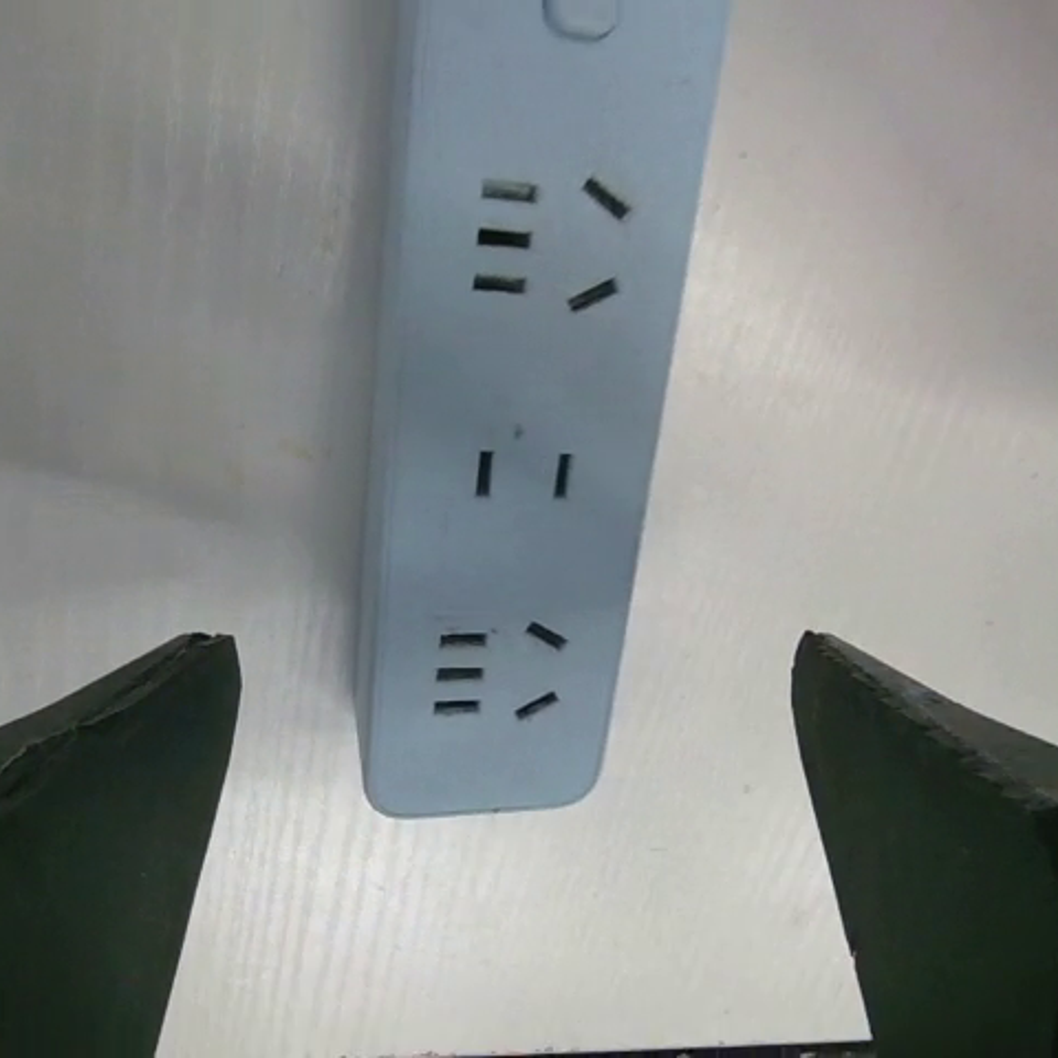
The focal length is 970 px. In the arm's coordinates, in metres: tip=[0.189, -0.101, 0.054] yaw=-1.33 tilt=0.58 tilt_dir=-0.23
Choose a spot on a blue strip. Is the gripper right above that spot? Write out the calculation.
Blue strip: at (523, 441)
Where the gripper would land: (467, 594)
Gap right in the image ≈ 0.010 m
Gap up in the image ≈ 0.025 m
Image right, in the arm's axes = (cos(yaw), sin(yaw)) = (cos(-1.33), sin(-1.33)) = (0.238, -0.971)
Image up, in the arm's axes = (-sin(yaw), cos(yaw)) = (0.971, 0.238)
Move = gap right × image right + gap up × image up = 0.010 × (0.238, -0.971) + 0.025 × (0.971, 0.238) = (0.027, -0.004) m
Goal = tip + move = (0.189, -0.101) + (0.027, -0.004) = (0.216, -0.105) m
Length of the move = √(0.027² + (-0.004)²) = 0.027 m
Lined up (within 0.02 m)? 0.027 ≥ 0.02, so no
